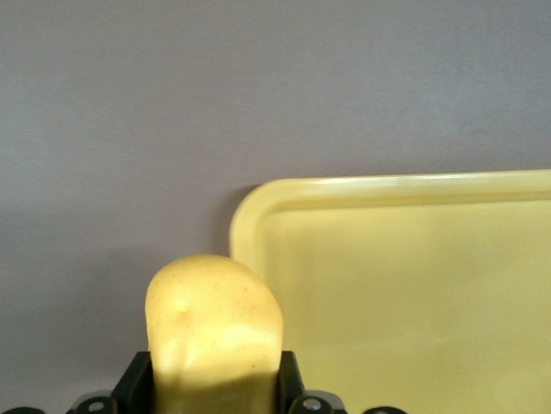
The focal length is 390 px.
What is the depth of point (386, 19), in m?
0.252
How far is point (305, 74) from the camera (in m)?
0.254
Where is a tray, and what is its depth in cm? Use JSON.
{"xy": [412, 283], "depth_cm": 28.6}
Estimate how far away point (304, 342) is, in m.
0.285
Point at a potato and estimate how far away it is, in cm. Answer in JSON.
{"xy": [213, 313], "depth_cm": 13.4}
